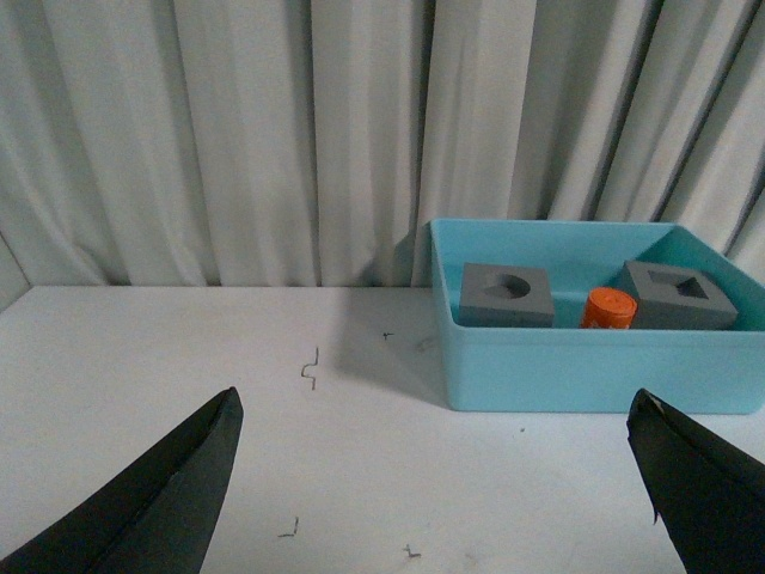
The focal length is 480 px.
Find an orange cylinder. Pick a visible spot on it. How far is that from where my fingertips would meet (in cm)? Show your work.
Where the fingertips would meet: pixel (424, 394), depth ≈ 10.2 cm
Orange cylinder: pixel (611, 309), depth ≈ 44.6 cm
Ahead = object depth - fingertip depth = 44.6 - 10.2 = 34.4 cm
Right of the fingertips ≈ 20.6 cm
Down from the fingertips ≈ -0.7 cm
Distance = sqrt(ahead^2 + right^2 + down^2) = sqrt(34.4^2 + 20.6^2 + (-0.7)^2) = 40.1 cm
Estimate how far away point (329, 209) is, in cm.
57.4
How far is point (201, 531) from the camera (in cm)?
8.4
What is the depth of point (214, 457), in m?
0.086
